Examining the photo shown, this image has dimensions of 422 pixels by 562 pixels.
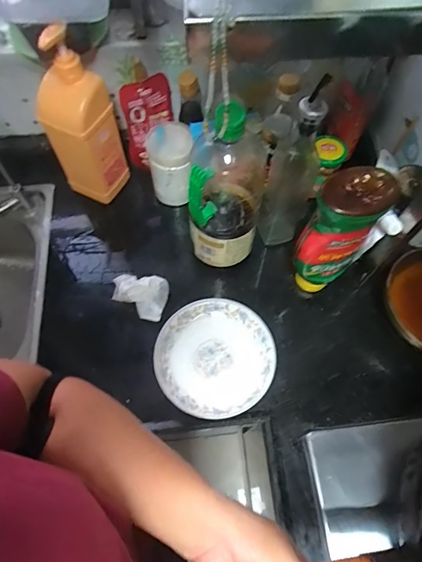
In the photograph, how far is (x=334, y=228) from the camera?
1.543 ft

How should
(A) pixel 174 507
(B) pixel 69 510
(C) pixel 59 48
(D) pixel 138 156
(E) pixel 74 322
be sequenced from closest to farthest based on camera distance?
(B) pixel 69 510 → (A) pixel 174 507 → (C) pixel 59 48 → (E) pixel 74 322 → (D) pixel 138 156

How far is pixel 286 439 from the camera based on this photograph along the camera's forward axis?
1.782ft

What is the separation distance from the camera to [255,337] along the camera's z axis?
0.590 m

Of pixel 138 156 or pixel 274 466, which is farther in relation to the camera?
pixel 138 156

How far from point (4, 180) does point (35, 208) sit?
0.078m

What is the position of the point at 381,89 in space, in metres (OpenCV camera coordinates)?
(0.277, -0.311, 0.618)

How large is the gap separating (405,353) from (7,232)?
0.777 meters

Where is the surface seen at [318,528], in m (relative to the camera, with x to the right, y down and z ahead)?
(0.138, 0.318, 0.490)

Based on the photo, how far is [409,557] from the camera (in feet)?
1.105

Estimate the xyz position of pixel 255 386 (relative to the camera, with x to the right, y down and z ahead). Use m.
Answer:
(0.064, 0.154, 0.553)

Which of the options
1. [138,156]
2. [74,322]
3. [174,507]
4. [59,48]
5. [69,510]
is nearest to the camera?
[69,510]

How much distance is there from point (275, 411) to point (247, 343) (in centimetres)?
10.6

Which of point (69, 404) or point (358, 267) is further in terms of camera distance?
point (358, 267)

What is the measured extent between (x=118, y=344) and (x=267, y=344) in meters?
0.232

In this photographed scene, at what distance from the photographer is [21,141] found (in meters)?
0.730

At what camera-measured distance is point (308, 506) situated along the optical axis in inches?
19.83

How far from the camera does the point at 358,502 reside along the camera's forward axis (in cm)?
49.1

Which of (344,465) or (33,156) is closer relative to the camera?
(344,465)

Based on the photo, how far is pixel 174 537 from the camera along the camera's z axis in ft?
1.044

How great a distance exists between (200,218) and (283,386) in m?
0.279

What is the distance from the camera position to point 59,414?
0.341 metres

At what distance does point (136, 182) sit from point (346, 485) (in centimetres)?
64.1
